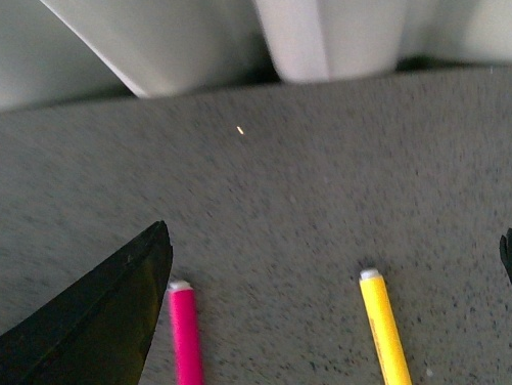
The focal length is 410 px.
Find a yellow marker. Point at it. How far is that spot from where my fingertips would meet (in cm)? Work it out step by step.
Where the fingertips would meet: pixel (328, 235), depth ≈ 10.0 cm
Yellow marker: pixel (382, 330), depth ≈ 25.0 cm
Forward = object depth - fingertip depth = 25.0 - 10.0 = 15.0 cm
Right of the fingertips ≈ 4.5 cm
Down from the fingertips ≈ 9.2 cm
Distance = √(forward² + right² + down²) = √(15.0² + 4.5² + 9.2²) = 18.2 cm
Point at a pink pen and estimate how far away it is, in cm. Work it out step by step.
Pixel: (186, 334)
Edges: (172, 334), (198, 331)
Size in the image = √((198 - 172)² + (334 - 331)²) = 26 px
Physical size ≈ 1.8 cm
Depth = focal length × physical size / size in the image = 410 × 1.8 / 26 = 28.4 cm
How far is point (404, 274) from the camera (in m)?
0.27
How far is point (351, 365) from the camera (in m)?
0.26
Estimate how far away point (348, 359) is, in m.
0.26
